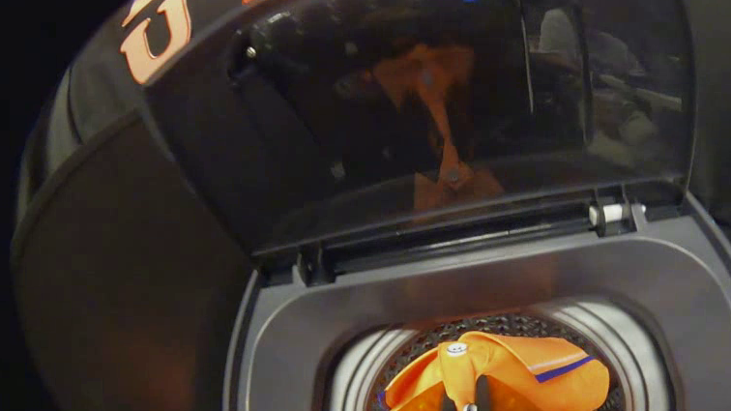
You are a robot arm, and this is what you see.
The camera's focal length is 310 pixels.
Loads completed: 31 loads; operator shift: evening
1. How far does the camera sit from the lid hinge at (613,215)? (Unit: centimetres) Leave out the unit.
17.2
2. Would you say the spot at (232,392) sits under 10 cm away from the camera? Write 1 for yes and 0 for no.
0
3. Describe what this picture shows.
A piece of orange fabric is at the round metal drum of what looks like a top-loading washing machine, with its dark, shiny lid standing open.
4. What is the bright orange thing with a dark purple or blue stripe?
It is a piece of orange cloth, possibly a garment.
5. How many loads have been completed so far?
31 loads
